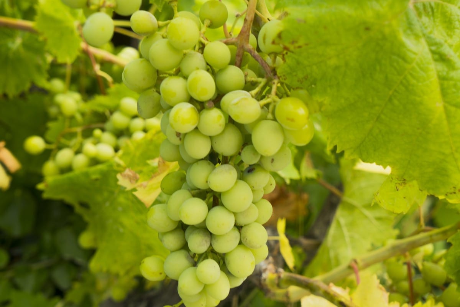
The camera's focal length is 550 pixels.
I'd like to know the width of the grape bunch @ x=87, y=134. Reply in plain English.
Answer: That'd be about 6.6 cm.
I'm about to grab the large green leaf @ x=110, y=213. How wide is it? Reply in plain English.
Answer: My estimate is 7.7 cm.
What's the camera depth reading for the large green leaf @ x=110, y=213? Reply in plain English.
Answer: The camera is 37.1 cm from the large green leaf @ x=110, y=213.
